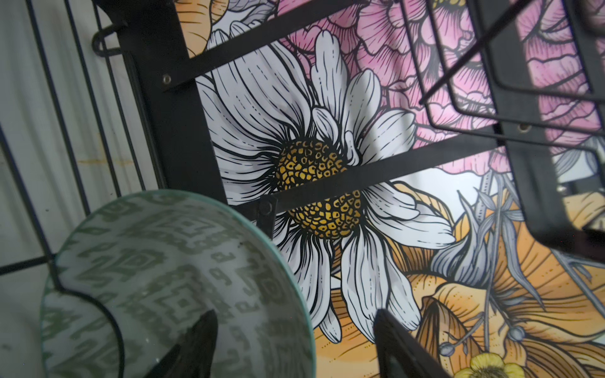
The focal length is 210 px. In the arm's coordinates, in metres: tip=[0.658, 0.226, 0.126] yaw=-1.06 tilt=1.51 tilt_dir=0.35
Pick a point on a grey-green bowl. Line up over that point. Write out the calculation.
Grey-green bowl: at (180, 278)
Spot straight below the gripper: (215, 336)
Error right in the picture ≈ -0.008 m
Error up in the picture ≈ 0.033 m
Picture right, in the arm's axes = (cos(yaw), sin(yaw)) = (cos(-1.06), sin(-1.06)) = (0.489, -0.872)
Picture up, in the arm's axes = (-sin(yaw), cos(yaw)) = (0.872, 0.489)
Move = error right · picture right + error up · picture up = -0.008 · (0.489, -0.872) + 0.033 · (0.872, 0.489) = (0.025, 0.023) m
New position = tip + move = (0.658, 0.226) + (0.025, 0.023) = (0.683, 0.249) m
Distance to move = √(0.025² + 0.023²) = 0.034 m
Lined up before moving (within 0.02 m)? 0.034 ≥ 0.02, so no
